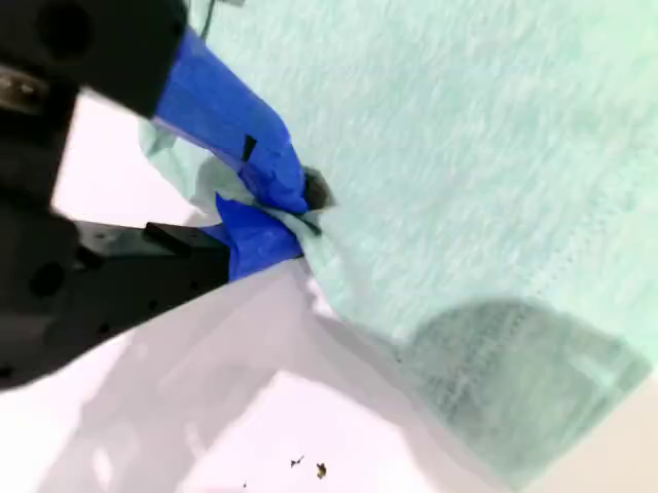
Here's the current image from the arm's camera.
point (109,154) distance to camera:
173 mm
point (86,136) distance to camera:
181 mm
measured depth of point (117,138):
173 mm
